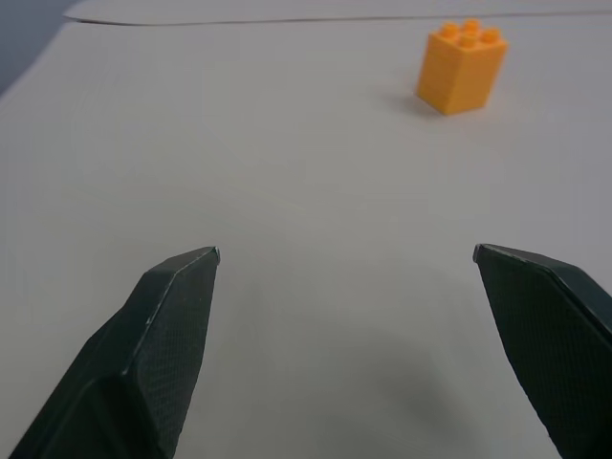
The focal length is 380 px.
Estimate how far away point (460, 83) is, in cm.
19.5
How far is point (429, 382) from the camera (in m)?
0.091
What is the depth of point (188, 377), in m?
0.076
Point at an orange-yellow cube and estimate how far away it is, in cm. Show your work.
Location: (461, 68)
Endpoints: (424, 54), (495, 79)
Apparent size = sqrt((495 - 424)^2 + (79 - 54)^2) = 75 px
Real size: about 4.0 cm
Distance from the camera = focal length * real size / apparent size = 380 * 4.0 / 75 = 20.3 cm
